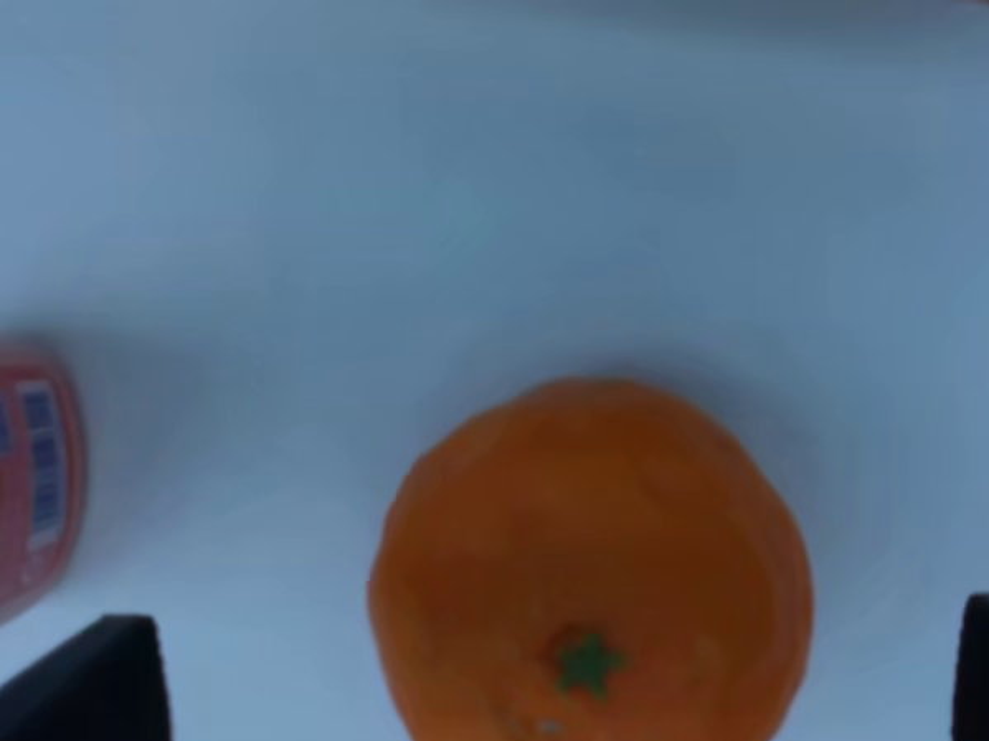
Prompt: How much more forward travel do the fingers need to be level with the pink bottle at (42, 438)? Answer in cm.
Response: 6.7

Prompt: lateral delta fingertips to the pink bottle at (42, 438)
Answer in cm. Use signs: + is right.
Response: -9.2

